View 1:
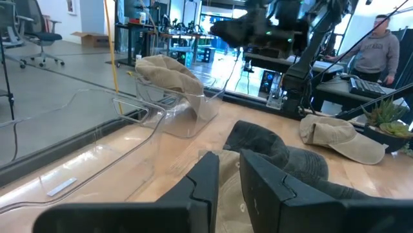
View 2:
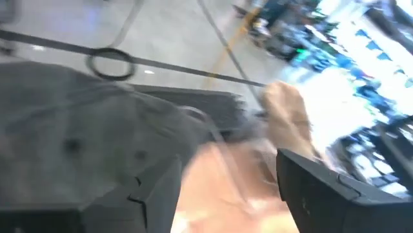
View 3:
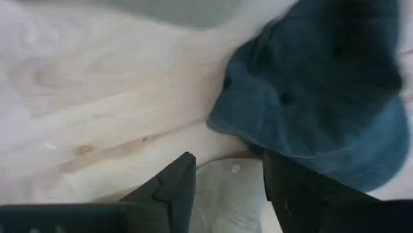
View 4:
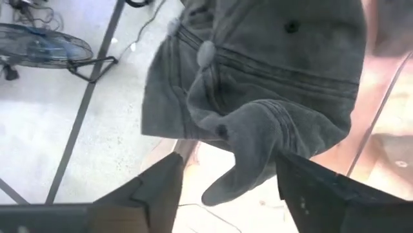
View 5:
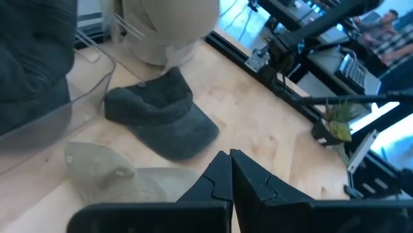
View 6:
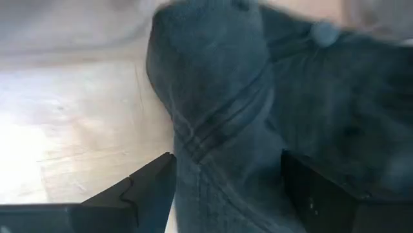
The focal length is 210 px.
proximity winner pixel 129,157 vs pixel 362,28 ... pixel 129,157
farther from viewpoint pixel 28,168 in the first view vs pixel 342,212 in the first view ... pixel 28,168 in the first view
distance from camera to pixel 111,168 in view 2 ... 257mm
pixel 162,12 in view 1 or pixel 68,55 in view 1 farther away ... pixel 68,55 in view 1
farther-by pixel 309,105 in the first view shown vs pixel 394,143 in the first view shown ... 191mm
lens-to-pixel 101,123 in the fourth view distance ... 1238mm
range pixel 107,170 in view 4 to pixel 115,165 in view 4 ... 69mm
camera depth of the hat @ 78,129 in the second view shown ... 255mm
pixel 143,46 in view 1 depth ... 3355mm
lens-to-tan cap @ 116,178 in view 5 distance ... 243mm
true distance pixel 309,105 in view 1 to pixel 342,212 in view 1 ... 772mm
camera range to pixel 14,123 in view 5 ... 234mm
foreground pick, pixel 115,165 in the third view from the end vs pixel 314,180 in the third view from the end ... pixel 314,180 in the third view from the end
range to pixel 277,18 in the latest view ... 134mm
